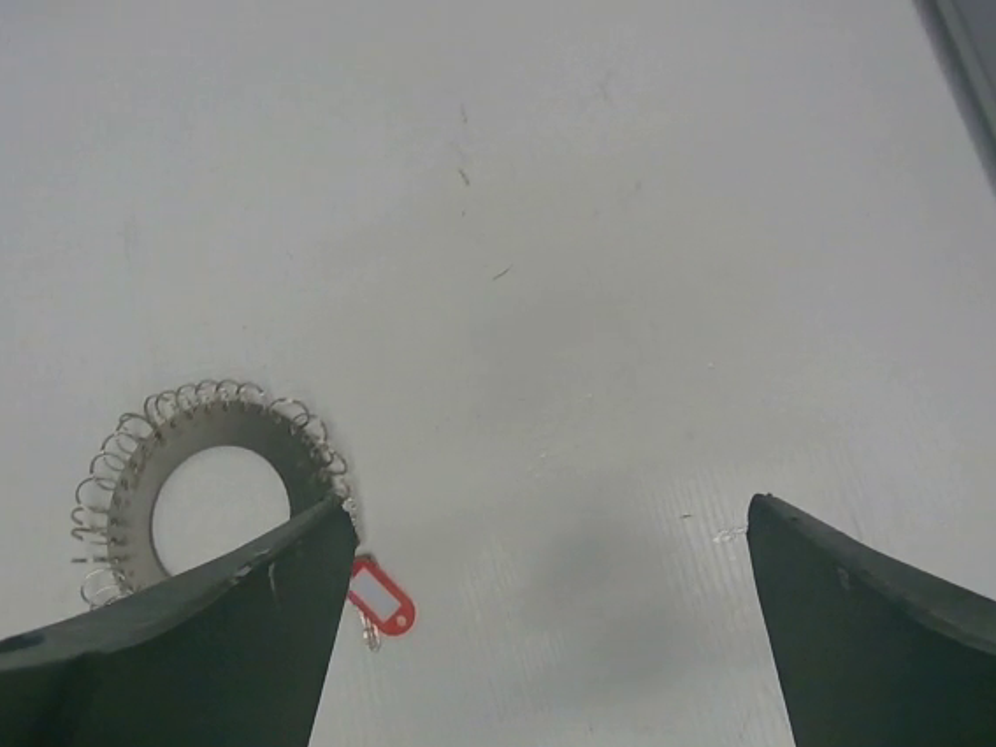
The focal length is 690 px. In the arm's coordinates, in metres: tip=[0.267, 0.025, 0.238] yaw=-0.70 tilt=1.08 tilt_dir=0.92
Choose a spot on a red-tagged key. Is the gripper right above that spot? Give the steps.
Red-tagged key: pixel (375, 593)
Where the gripper would land: (592, 544)
Error right in the image: about -0.120 m
Error up in the image: about -0.025 m
Image right, in the arm's axes = (cos(yaw), sin(yaw)) = (cos(-0.70), sin(-0.70)) = (0.765, -0.644)
Image up, in the arm's axes = (-sin(yaw), cos(yaw)) = (0.644, 0.765)
Move = error right * image right + error up * image up = -0.120 * (0.765, -0.644) + (-0.025) * (0.644, 0.765) = (-0.108, 0.058) m
Goal = tip + move = (0.267, 0.025) + (-0.108, 0.058) = (0.159, 0.083) m
Distance to move = sqrt((-0.108)^2 + 0.058^2) = 0.123 m
Lined up (within 0.02 m)? 0.123 >= 0.02, so no
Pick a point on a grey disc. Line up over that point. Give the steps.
Grey disc: pixel (259, 429)
Where the gripper would land: (592, 544)
Error right in the image: about -0.194 m
Error up in the image: about 0.068 m
Image right, in the arm's axes = (cos(yaw), sin(yaw)) = (cos(-0.70), sin(-0.70)) = (0.765, -0.644)
Image up, in the arm's axes = (-sin(yaw), cos(yaw)) = (0.644, 0.765)
Move = error right * image right + error up * image up = -0.194 * (0.765, -0.644) + 0.068 * (0.644, 0.765) = (-0.105, 0.177) m
Goal = tip + move = (0.267, 0.025) + (-0.105, 0.177) = (0.162, 0.202) m
Distance to move = sqrt((-0.105)^2 + 0.177^2) = 0.206 m
Lined up before the move (within 0.02 m)? 0.206 >= 0.02, so no
